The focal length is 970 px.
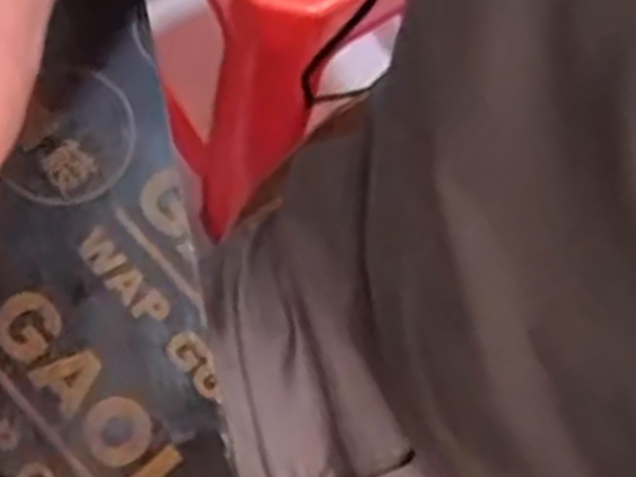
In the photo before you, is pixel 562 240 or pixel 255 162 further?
pixel 255 162

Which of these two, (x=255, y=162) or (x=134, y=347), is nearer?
(x=134, y=347)

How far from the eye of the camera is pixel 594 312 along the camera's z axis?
0.395 m

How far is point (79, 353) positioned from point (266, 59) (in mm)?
557

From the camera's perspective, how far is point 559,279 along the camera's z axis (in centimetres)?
40.6

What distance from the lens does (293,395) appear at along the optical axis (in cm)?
61.3

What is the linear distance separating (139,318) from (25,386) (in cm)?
5.5

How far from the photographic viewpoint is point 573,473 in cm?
42.7

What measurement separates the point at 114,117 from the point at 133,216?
1.80 inches

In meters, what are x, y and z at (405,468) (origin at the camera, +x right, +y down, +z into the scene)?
(0.050, 0.134, 0.571)

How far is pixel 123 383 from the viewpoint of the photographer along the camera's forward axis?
389mm

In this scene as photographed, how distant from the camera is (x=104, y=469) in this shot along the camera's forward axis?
0.377 m

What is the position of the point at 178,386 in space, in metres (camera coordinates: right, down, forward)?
(-0.057, 0.061, 0.392)

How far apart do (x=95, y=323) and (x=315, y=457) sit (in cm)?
26.0

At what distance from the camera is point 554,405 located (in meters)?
0.427

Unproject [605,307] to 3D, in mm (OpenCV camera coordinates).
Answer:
(107, 27, 391)

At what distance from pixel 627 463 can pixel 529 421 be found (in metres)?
0.059

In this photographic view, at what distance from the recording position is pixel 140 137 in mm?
419

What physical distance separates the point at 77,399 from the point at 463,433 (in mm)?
216

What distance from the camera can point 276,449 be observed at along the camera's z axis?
61.5 cm
